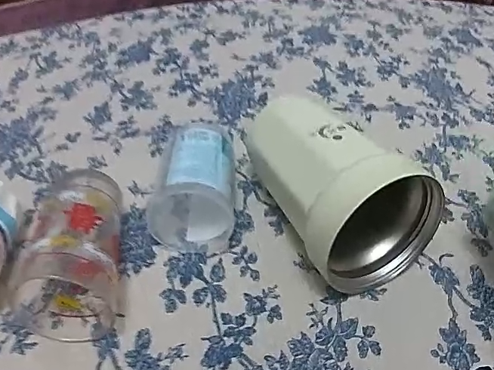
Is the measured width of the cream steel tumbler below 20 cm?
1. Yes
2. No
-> 1.
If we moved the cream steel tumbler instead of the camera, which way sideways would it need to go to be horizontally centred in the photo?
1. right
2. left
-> 2.
